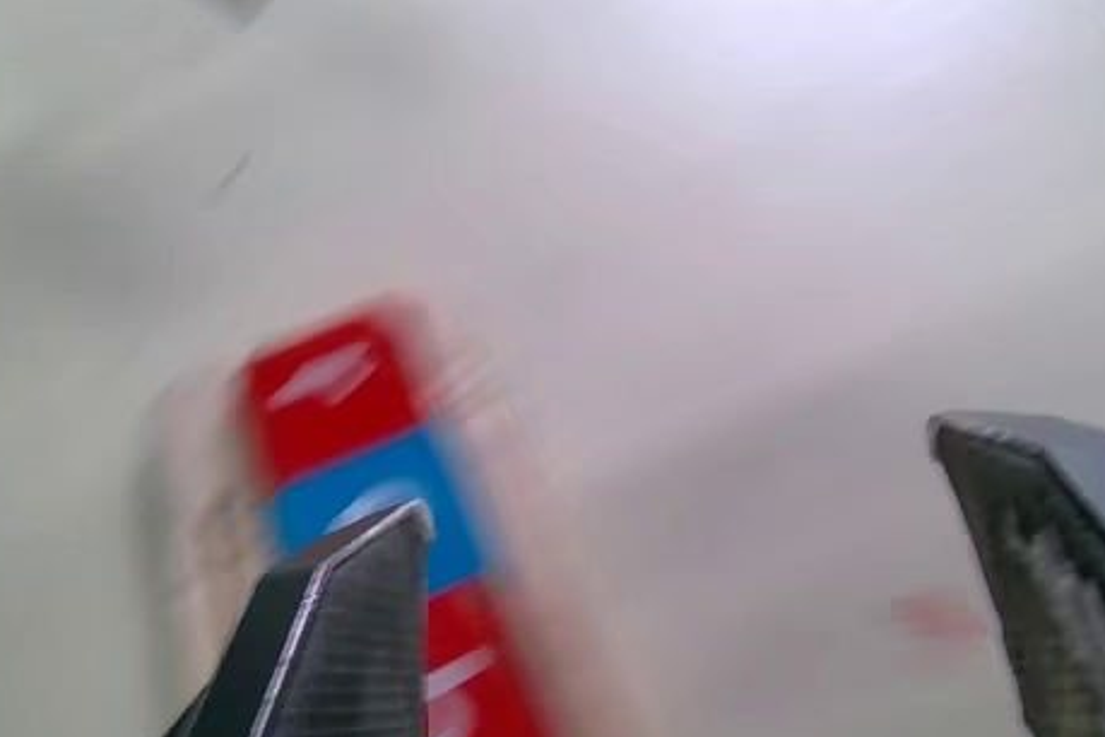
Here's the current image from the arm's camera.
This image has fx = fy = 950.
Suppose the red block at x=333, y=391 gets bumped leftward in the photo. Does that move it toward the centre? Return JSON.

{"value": "no"}

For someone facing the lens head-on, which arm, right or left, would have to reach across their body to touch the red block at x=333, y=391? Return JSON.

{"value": "left"}

